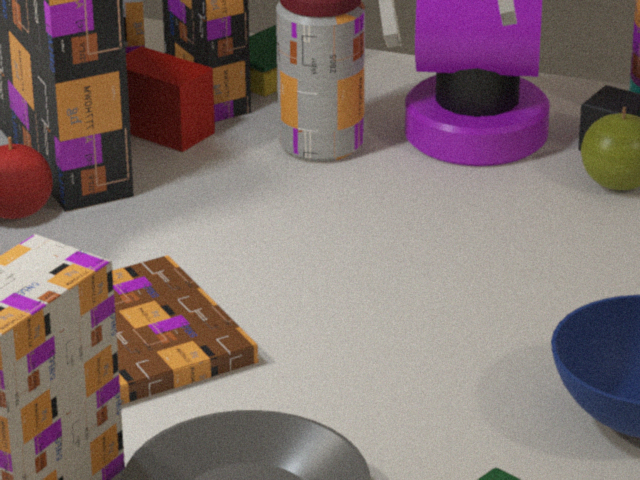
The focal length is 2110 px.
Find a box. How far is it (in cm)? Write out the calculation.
Pixel: (169, 99)
Endpoints: (169, 55), (172, 148)
Span in pixels = √((172 - 169)² + (148 - 55)²) = 93 px
True span ≈ 8.0 cm
Distance from the camera = focal length · true span / span in pixels = 2110 · 8.0 / 93 = 181.5 cm
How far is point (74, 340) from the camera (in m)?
1.276
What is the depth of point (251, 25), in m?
4.145
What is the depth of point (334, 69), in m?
1.707
